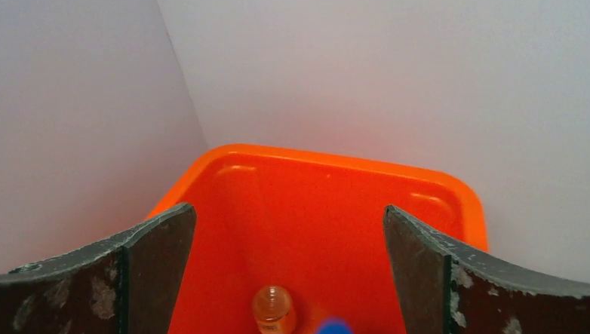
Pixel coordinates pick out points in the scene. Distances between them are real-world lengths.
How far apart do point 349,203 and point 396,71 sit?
0.528ft

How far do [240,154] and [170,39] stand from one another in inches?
8.29

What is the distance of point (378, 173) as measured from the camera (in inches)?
12.98

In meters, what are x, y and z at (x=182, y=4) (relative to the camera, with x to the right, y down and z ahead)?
(-0.143, -0.208, 0.420)

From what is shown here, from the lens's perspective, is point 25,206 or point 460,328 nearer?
point 460,328

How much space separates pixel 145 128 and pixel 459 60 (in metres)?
0.38

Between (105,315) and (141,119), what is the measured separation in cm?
37.9

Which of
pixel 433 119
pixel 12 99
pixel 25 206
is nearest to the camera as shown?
pixel 12 99

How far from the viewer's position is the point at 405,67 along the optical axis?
36.4cm

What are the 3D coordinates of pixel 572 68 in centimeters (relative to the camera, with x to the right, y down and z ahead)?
(26.7, -9.4, 30.6)

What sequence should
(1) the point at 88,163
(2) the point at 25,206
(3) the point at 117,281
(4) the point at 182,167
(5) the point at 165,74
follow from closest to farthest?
(3) the point at 117,281 → (2) the point at 25,206 → (1) the point at 88,163 → (5) the point at 165,74 → (4) the point at 182,167

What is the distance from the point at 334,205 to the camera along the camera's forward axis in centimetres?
37.6

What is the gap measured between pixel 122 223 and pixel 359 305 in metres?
0.35

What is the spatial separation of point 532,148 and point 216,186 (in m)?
0.37

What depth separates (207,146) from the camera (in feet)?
1.84

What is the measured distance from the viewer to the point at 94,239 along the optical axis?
1.241ft

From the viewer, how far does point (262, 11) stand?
1.270 feet

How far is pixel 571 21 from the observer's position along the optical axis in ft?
0.93

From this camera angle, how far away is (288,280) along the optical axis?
0.50 m

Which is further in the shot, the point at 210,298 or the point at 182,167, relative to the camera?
the point at 182,167

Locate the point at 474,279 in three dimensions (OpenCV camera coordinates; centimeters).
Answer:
(4.0, 2.5, 7.0)

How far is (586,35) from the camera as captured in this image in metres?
0.29
